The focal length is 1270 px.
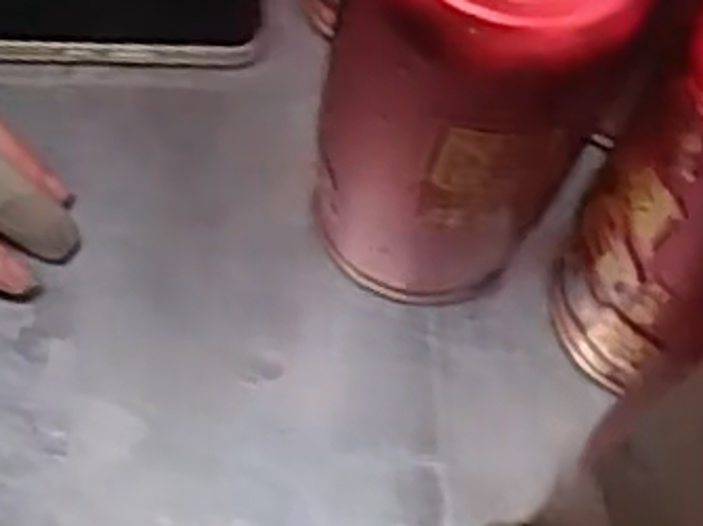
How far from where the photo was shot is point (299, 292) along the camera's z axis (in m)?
0.449

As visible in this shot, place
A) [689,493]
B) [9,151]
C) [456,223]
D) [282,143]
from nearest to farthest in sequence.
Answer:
[689,493] < [456,223] < [9,151] < [282,143]

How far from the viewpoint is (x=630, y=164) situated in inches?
14.07

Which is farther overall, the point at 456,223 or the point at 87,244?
the point at 87,244

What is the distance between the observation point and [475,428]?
0.437 meters

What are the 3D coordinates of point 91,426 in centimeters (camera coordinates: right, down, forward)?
(-8.7, 5.5, 42.4)

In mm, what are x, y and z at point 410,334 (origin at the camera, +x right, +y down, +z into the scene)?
(21, 25, 448)

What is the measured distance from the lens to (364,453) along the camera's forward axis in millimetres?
429

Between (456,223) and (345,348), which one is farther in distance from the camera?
(345,348)

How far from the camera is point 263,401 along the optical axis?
43.3 centimetres

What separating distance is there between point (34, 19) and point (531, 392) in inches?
9.29

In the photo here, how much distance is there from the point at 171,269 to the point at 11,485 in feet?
0.301

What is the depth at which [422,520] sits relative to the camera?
423mm

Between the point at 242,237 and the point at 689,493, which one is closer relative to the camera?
the point at 689,493

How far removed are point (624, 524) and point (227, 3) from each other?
0.982 ft

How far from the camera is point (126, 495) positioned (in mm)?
416

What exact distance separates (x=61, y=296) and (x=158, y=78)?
0.327ft

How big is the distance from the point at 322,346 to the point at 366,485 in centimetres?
5.0

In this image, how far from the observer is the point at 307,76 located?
485 mm

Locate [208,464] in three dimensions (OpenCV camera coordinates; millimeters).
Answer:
(-47, 67, 422)

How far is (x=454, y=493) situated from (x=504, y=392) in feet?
0.135

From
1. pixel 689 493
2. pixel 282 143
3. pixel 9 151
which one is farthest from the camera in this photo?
pixel 282 143

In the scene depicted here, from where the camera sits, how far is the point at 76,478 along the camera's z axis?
417 mm
